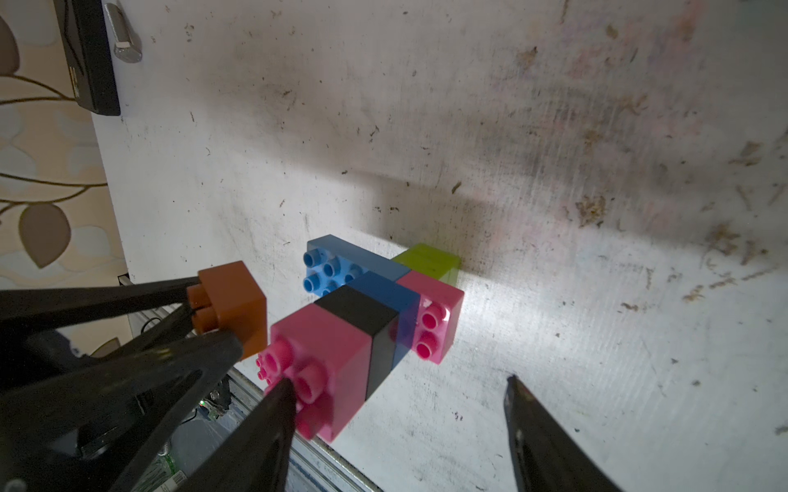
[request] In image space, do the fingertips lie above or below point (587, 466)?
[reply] The fingertips appear above point (587, 466) in the photo.
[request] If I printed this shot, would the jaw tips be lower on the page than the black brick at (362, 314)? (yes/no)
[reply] Yes.
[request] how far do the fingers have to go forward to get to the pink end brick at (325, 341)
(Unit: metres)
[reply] Measured along the approach axis, the fingertips are short of the pink end brick at (325, 341) by 0.011m.
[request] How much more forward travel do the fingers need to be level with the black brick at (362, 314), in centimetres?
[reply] The gripper's remaining advance to be level with the black brick at (362, 314) is 2.7cm.
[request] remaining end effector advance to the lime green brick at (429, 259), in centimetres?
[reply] To be level with the lime green brick at (429, 259), the gripper must still advance 8.8cm.
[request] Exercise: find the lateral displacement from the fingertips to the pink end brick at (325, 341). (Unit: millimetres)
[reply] The sideways correction needed to align the end effector with the pink end brick at (325, 341) is 28mm left.
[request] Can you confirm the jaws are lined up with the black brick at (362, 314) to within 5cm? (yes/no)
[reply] Yes.
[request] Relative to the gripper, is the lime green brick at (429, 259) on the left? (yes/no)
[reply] No.
